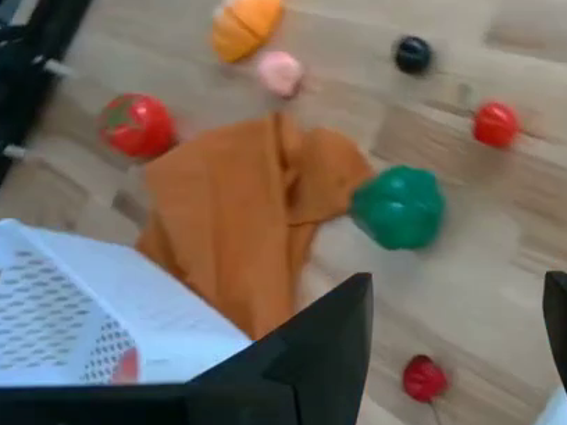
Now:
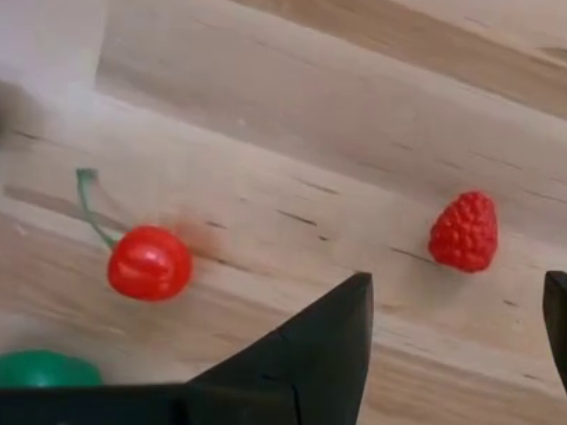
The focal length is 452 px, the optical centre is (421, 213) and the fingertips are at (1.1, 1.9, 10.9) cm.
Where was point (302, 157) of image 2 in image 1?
out of view
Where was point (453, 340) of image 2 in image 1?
out of view
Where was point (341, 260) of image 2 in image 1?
out of view
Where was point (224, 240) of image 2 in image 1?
[538, 122]
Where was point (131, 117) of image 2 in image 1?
[498, 57]
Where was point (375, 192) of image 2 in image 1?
out of view
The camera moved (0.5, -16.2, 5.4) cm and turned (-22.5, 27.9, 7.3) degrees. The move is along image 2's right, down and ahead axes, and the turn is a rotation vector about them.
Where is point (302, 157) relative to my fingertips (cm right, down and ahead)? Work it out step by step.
Same point in image 1: out of view, so can't triangulate
Estimated depth ≈ 16.2 cm
Right of the camera = (x - centre x) · depth / focal length = (302 - 421) · 16.2 / 452 = -4.3 cm
Down from the camera = (y - centre y) · depth / focal length = (157 - 213) · 16.2 / 452 = -2.0 cm
Offset = (right, down, depth) - fingertips = (-4.3, -2.0, 16.2) - (1.1, 1.9, 10.9) = (-5.4, -3.9, 5.3) cm
Would closing now pinch that exact spot? no
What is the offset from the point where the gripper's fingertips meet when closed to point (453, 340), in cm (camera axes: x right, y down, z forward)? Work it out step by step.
Same point in image 1: out of view, so can't triangulate
Estimated depth ≈ 17.7 cm
Right of the camera = (x - centre x) · depth / focal length = (453 - 421) · 17.7 / 452 = 1.3 cm
Down from the camera = (y - centre y) · depth / focal length = (340 - 213) · 17.7 / 452 = 5.0 cm
Offset = (right, down, depth) - fingertips = (1.3, 5.0, 17.7) - (1.1, 1.9, 10.9) = (0.2, 3.1, 6.8) cm
Would closing now pinch that exact spot? no
